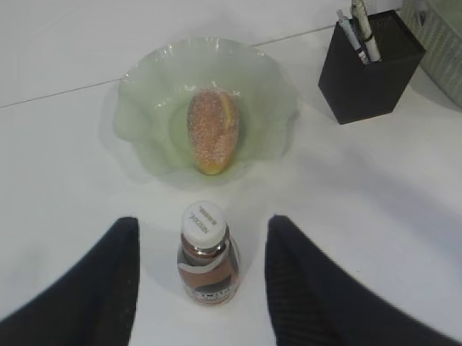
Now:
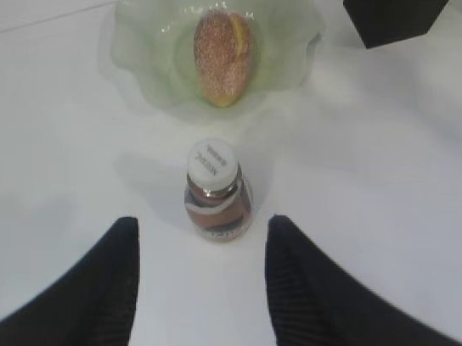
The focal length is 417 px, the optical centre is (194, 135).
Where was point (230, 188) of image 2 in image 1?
[219, 247]
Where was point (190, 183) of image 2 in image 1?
[184, 241]
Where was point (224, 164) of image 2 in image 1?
[214, 223]
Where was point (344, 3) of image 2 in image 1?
[319, 85]
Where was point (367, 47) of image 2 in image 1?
[340, 123]
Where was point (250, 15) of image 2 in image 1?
[237, 94]
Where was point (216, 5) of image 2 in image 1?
[207, 84]
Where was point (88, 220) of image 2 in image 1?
hidden
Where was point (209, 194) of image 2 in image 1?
[200, 252]
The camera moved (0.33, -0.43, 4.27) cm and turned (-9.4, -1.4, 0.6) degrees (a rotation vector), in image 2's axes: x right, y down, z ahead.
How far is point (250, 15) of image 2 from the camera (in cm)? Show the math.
In image 1: (237, 94)
Lens distortion: small
Without the rotation = (237, 94) rotated by (9.4, 1.4, -0.6) degrees = (248, 22)
Disparity in y = 22 - 15 = 7 px, too small to triangulate
Depth ≈ 49.6 cm
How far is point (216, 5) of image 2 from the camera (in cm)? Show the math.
In image 1: (207, 84)
Lens distortion: small
Without the rotation = (207, 84) rotated by (9.4, 1.4, -0.6) degrees = (217, 12)
Disparity in y = 12 - 5 = 7 px, too small to triangulate
Depth ≈ 50.5 cm
